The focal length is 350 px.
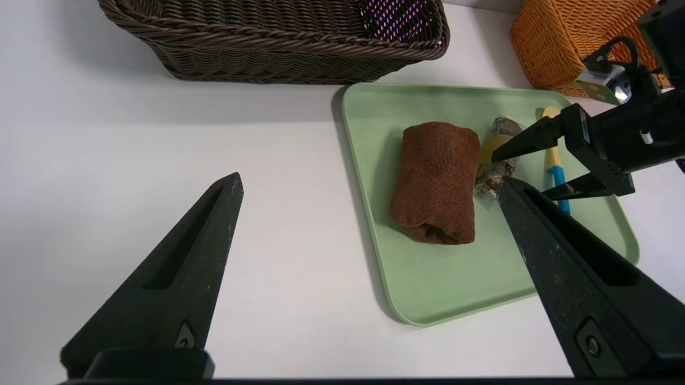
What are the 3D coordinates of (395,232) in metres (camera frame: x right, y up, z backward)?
(0.054, -0.039, -0.350)

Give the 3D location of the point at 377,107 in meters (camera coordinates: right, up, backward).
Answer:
(0.041, 0.101, -0.400)

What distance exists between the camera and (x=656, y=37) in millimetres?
286

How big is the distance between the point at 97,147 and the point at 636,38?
82.2 cm

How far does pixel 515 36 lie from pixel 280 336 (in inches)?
21.73

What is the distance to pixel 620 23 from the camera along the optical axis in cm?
60.8

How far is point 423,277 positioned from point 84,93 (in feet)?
1.163

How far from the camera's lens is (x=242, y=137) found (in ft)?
1.100

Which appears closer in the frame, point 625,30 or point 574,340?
point 574,340

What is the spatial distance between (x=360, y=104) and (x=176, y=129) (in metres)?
0.195

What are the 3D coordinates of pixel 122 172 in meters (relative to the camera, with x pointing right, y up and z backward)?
(-0.184, 0.018, -0.287)

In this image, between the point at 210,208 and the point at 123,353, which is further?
the point at 210,208

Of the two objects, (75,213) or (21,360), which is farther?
(75,213)

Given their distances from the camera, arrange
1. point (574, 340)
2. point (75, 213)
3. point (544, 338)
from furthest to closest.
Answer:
1. point (544, 338)
2. point (75, 213)
3. point (574, 340)

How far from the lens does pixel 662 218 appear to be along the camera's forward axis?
51.2 cm

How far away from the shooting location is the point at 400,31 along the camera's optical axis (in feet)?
1.265

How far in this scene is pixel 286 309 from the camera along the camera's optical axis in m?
0.292

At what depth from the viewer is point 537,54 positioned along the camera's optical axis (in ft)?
1.637

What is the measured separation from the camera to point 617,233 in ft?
1.518

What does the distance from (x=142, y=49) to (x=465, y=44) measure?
1.389 ft

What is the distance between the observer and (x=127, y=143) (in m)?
0.297

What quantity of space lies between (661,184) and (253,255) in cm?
63.9

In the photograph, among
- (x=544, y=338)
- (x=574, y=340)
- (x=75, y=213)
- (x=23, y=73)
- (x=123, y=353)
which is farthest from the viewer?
(x=544, y=338)
